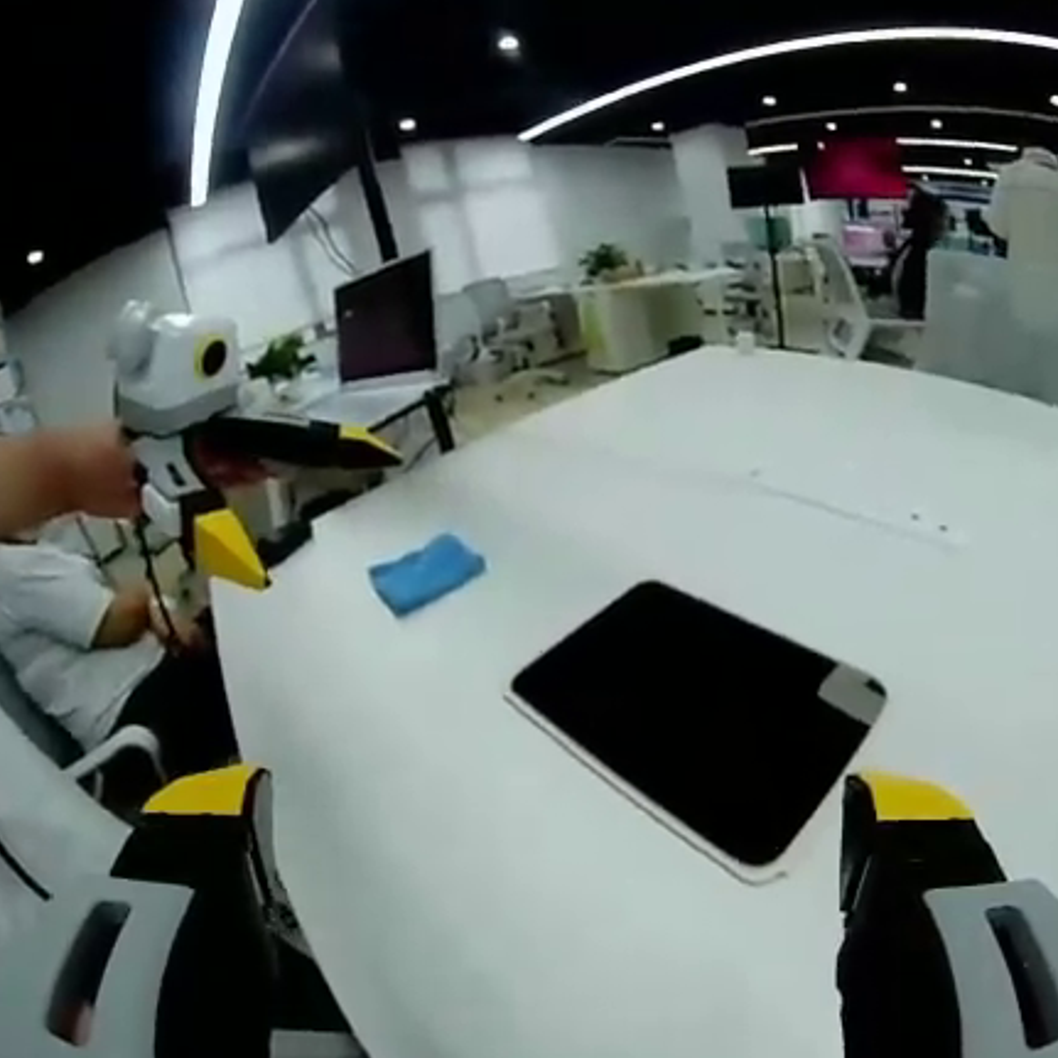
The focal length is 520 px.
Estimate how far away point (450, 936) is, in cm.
21.2
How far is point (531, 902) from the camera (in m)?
0.224
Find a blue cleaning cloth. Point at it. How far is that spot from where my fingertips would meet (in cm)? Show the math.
Where the fingertips would meet: pixel (576, 757), depth ~ 12.8 cm
Blue cleaning cloth: pixel (435, 570), depth ~ 51.4 cm
Forward = object depth - fingertip depth = 51.4 - 12.8 = 38.6 cm
Right of the fingertips ~ -11.0 cm
Down from the fingertips ~ -3.1 cm
Straight-line distance = sqrt(forward**2 + right**2 + down**2) = sqrt(38.6**2 + (-11.0)**2 + (-3.1)**2) = 40.3 cm
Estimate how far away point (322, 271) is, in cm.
346.6
